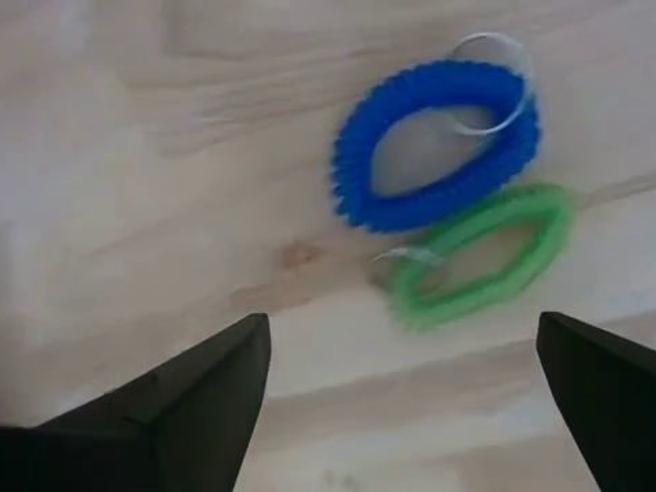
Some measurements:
The spot at pixel (x=179, y=468) nearer to the lens than the blue spring keychain @ (x=436, y=144)? yes
Estimate the distance from the camera to the spot at pixel (x=320, y=200). approx. 135 millimetres
So how far away from us is the spot at pixel (x=190, y=410) in this picture? approx. 70 millimetres
Tell me the distance between the camera and the spot at pixel (x=164, y=267). approx. 152 millimetres
For this image, determine the depth of the spot at pixel (x=330, y=75). approx. 119 millimetres
